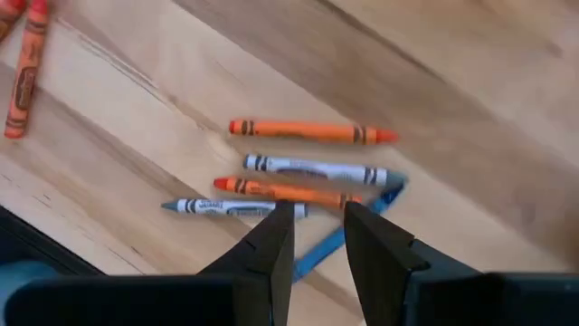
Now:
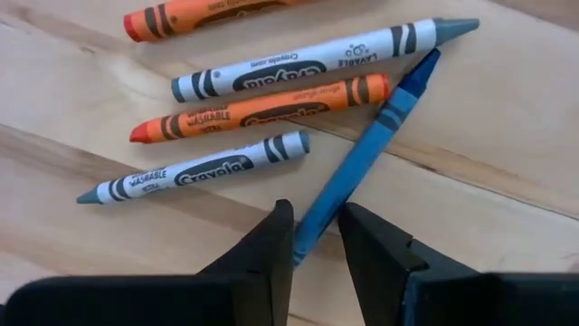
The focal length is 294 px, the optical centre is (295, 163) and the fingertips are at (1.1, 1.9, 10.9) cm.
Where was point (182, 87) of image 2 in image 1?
[248, 162]
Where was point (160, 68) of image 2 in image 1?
[237, 147]
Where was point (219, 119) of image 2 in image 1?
[268, 190]
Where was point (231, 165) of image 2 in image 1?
[262, 212]
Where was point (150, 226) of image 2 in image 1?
[199, 232]
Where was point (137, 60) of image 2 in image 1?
[226, 139]
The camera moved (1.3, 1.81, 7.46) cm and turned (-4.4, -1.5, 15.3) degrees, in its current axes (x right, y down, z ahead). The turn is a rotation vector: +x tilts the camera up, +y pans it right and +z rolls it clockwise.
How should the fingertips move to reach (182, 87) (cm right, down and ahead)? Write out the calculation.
Match in image 1: (248, 162)
Lens distortion: small
Without the rotation = (248, 162) rotated by (4.4, 1.5, -15.3) degrees = (254, 151)
Parallax in x = 254 - 182 = 72 px
Pixels from centre = 254 - 295 = -41 px
Depth = (focal length · move right - pixels from centre · move ahead) / parallax = (294 · 1.3 - (-41) · 7.46) / 72 = (382.2 - (-305.86)) / 72 = 688.06 / 72 = 9.6 cm
Right of the camera = (x - centre x) · depth / focal length = (182 - 295) · 9.6 / 294 = -3.7 cm
Down from the camera = (y - centre y) · depth / focal length = (87 - 163) · 9.6 / 294 = -2.5 cm
From the fingertips = (right, down, depth) - fingertips = (-3.7, -2.5, 9.6) - (1.1, 1.9, 10.9) = (-4.8, -4.4, -1.3) cm
Is that point where the fingertips would close? no
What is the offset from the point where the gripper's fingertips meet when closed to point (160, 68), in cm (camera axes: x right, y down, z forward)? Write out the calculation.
Match in image 1: (237, 147)
Lens distortion: small
Without the rotation = (237, 147) rotated by (4.4, 1.5, -15.3) degrees = (239, 140)
Parallax in x = 239 - 160 = 79 px
Pixels from centre = 239 - 295 = -56 px
Depth = (focal length · move right - pixels from centre · move ahead) / parallax = (294 · 1.3 - (-56) · 7.46) / 79 = (382.2 - (-417.76)) / 79 = 799.96 / 79 = 10.1 cm
Right of the camera = (x - centre x) · depth / focal length = (160 - 295) · 10.1 / 294 = -4.6 cm
Down from the camera = (y - centre y) · depth / focal length = (68 - 163) · 10.1 / 294 = -3.3 cm
From the fingertips = (right, down, depth) - fingertips = (-4.6, -3.3, 10.1) - (1.1, 1.9, 10.9) = (-5.7, -5.2, -0.8) cm
Is that point where the fingertips would close? no
